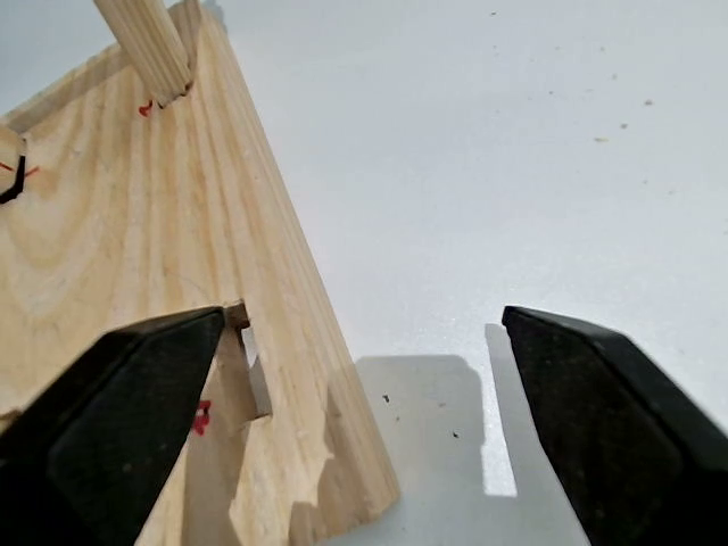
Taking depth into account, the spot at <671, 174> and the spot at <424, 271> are 84 millimeters apart.
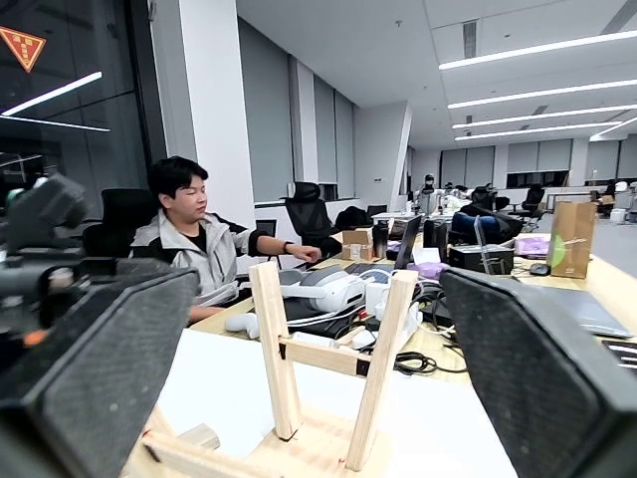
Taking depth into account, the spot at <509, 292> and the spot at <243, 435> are 431 millimeters apart.
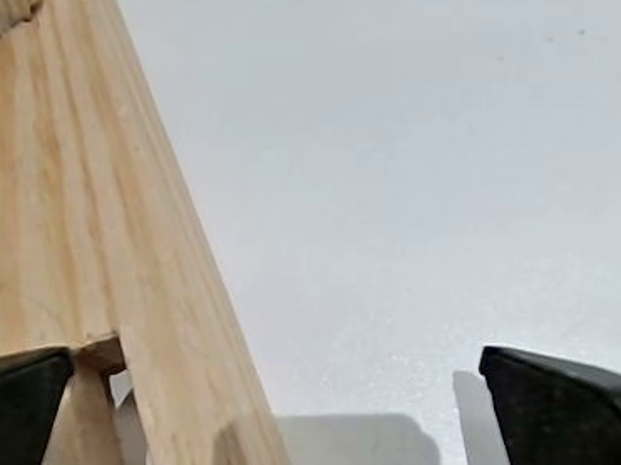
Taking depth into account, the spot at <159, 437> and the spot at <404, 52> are 118 millimeters apart.
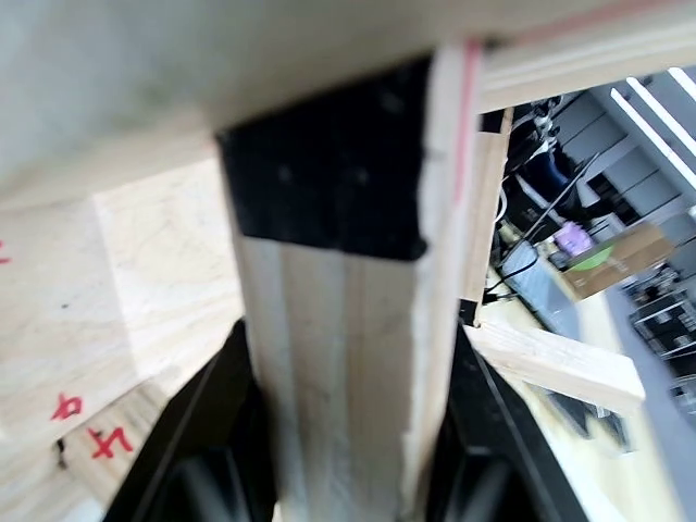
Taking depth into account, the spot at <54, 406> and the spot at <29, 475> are 28 millimeters apart.
